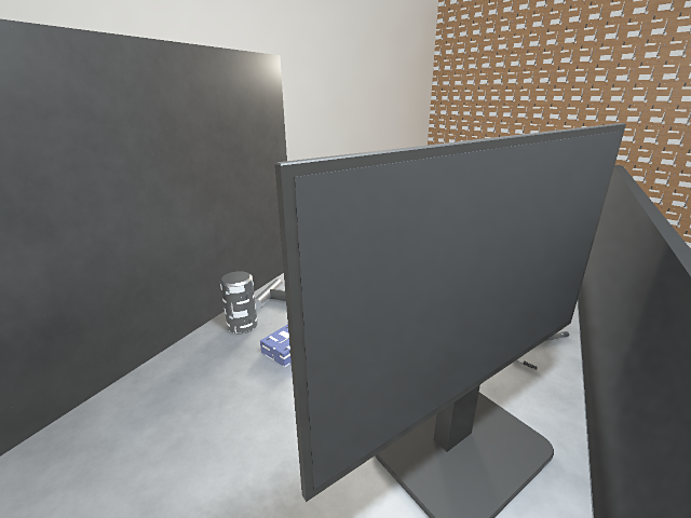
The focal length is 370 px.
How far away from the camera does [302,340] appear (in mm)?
286

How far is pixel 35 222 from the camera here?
0.739 m

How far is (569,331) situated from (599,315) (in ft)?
0.250

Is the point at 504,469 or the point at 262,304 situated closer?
the point at 504,469

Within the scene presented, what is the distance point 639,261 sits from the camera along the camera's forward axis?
558 millimetres

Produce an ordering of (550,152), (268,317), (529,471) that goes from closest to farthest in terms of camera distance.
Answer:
(550,152) < (529,471) < (268,317)

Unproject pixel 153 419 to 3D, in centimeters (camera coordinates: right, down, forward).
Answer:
(-30.6, 25.6, 59.8)

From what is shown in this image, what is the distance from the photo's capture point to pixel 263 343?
2.396ft

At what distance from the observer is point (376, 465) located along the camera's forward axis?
52.1 centimetres

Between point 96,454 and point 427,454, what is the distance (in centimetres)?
47.2

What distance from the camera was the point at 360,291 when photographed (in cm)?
30.5

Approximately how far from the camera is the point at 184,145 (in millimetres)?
1007

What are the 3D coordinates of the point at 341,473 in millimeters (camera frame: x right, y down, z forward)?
(-4, 214, 375)

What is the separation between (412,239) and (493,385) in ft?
1.518

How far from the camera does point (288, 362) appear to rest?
2.342ft

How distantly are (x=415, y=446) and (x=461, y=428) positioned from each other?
0.071 meters

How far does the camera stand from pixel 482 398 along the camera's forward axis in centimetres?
62.0

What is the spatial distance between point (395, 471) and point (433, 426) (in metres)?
0.098

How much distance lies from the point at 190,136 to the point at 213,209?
8.66 inches

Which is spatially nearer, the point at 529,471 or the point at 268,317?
the point at 529,471

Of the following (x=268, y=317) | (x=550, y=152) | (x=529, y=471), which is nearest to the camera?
(x=550, y=152)

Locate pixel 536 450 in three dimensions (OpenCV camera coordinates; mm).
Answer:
(269, 271, 529)
